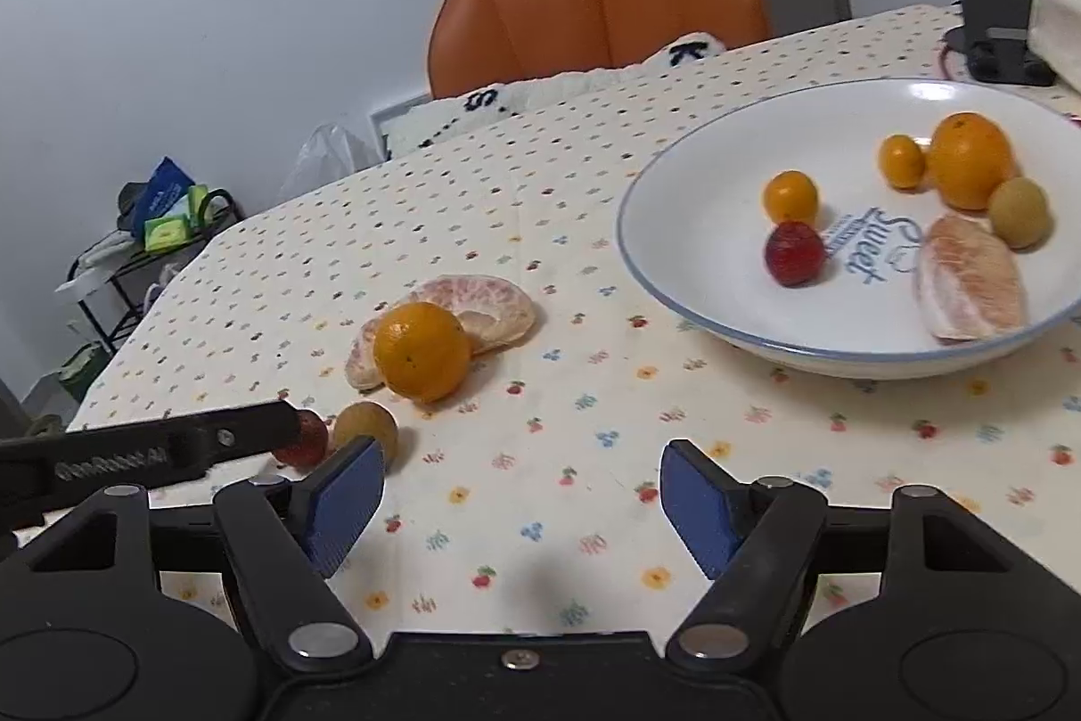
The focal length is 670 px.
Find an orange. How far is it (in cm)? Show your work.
Pixel: (419, 350)
Opposite edges: (399, 307), (444, 397)
Apparent span = √((444 − 399)² + (397 − 307)²) = 101 px
Actual span ≈ 3.9 cm
Distance from the camera = focal length × actual span / apparent span = 670 × 3.9 / 101 = 25.9 cm
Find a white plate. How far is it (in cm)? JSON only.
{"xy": [696, 226], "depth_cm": 27.5}
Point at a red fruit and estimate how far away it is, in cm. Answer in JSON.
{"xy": [795, 254], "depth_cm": 23.0}
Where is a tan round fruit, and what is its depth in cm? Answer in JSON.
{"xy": [1018, 210], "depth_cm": 19.4}
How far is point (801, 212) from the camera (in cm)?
25.6
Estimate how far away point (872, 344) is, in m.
0.201
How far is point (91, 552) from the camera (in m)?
0.072
